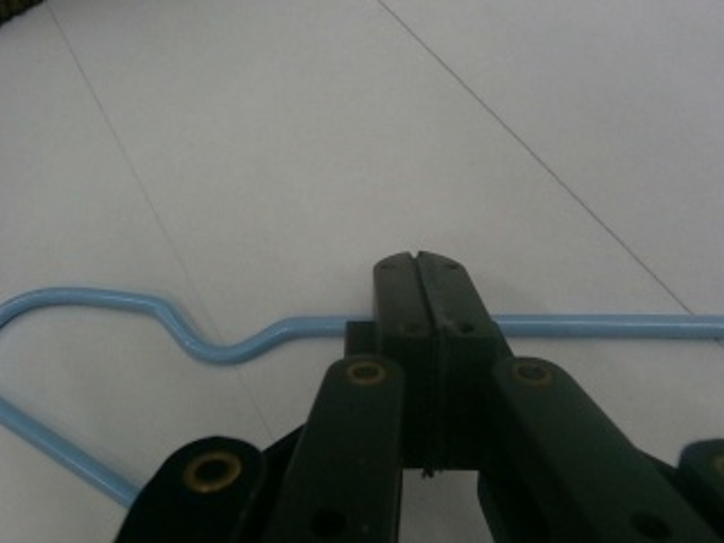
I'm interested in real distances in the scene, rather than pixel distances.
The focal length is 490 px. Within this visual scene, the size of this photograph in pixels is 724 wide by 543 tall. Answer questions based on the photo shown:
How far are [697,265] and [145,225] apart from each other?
140 millimetres

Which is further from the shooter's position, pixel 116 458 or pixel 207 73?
pixel 207 73

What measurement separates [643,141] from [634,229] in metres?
0.025

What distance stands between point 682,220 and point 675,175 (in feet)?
0.040

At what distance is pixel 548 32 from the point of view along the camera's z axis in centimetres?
13.9

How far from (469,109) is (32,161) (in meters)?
0.133

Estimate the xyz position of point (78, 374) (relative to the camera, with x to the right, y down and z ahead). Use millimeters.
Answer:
(-72, 26, 125)

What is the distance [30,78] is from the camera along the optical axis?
165 mm

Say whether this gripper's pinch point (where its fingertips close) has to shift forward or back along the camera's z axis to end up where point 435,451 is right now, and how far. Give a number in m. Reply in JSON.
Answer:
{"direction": "back", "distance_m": 0.041}

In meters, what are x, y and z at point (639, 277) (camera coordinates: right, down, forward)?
(0.063, 0.001, 0.111)

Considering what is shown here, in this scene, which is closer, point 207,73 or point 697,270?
point 697,270

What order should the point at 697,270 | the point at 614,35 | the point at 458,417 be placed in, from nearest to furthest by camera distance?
the point at 458,417 → the point at 697,270 → the point at 614,35

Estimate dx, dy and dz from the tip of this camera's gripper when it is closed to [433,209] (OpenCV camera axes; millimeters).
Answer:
(7, -22, 13)

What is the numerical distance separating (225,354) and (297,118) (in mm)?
70

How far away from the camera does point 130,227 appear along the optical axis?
0.138 meters

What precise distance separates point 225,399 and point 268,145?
70mm

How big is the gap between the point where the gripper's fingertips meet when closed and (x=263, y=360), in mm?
38

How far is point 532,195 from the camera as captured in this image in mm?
122

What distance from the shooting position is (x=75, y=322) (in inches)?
5.15

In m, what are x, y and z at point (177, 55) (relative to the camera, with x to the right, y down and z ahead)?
(-0.059, -0.070, 0.158)

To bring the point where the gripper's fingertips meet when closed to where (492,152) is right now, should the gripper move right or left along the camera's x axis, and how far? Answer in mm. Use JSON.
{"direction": "right", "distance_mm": 23}

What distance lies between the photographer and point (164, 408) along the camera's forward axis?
11.9 cm

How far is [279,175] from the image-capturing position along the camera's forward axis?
0.136 m

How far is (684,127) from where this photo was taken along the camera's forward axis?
0.400ft

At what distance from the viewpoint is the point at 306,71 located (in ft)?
0.485

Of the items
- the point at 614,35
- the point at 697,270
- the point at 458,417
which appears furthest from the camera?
the point at 614,35

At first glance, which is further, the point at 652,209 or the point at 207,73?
the point at 207,73
